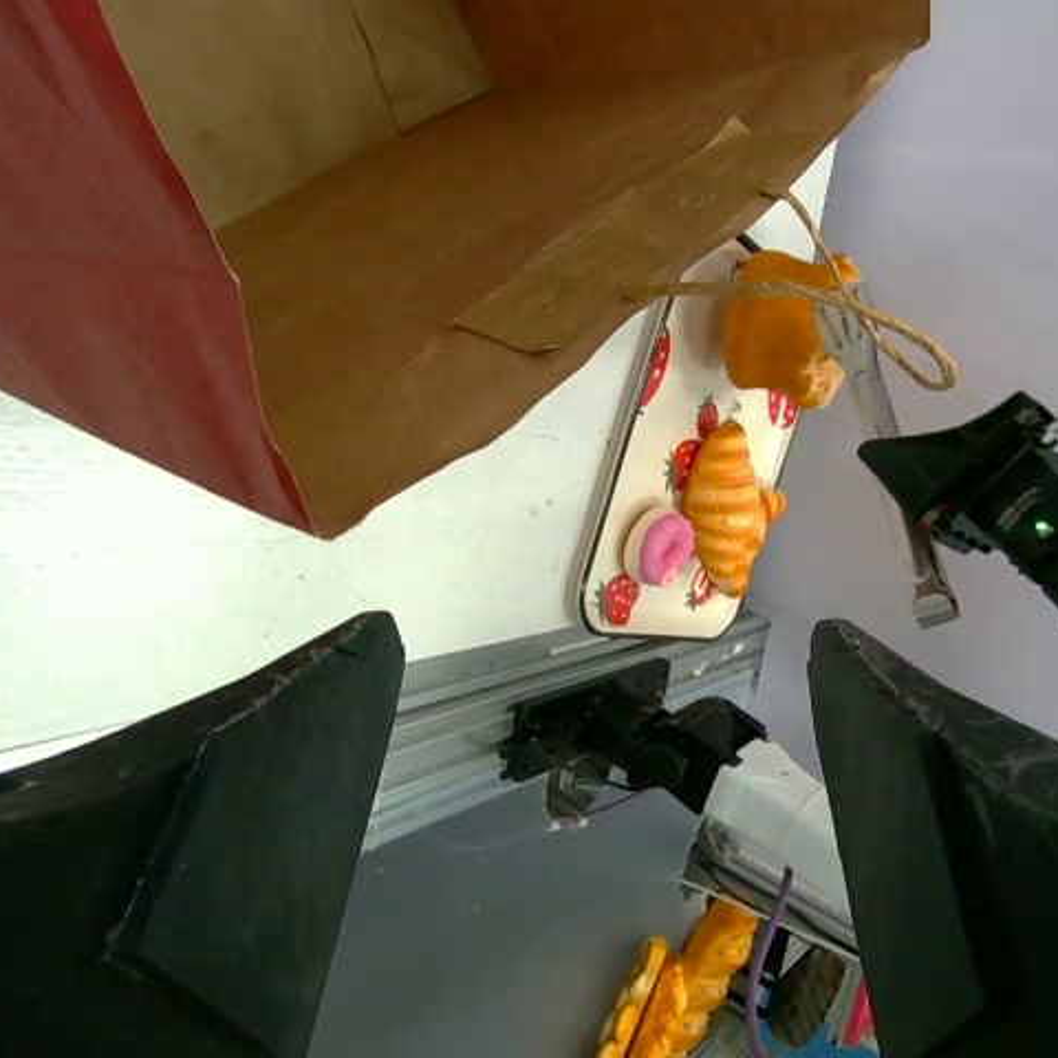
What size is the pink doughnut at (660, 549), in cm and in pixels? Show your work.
Actual size ~ 6.6 cm
Edge pixels: (634, 579), (682, 516)
Size in pixels = sqrt((682 - 634)**2 + (579 - 516)**2) = 79 px
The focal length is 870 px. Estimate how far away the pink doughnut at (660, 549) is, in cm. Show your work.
Depth = focal length * actual size / size in pixels = 870 * 6.6 / 79 = 72.7 cm
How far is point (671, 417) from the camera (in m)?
0.736
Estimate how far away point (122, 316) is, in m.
0.198
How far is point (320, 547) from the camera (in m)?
0.503
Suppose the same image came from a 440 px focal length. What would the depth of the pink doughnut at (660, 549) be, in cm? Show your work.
Depth = focal length * actual size / size in pixels = 440 * 6.6 / 79 = 36.8 cm
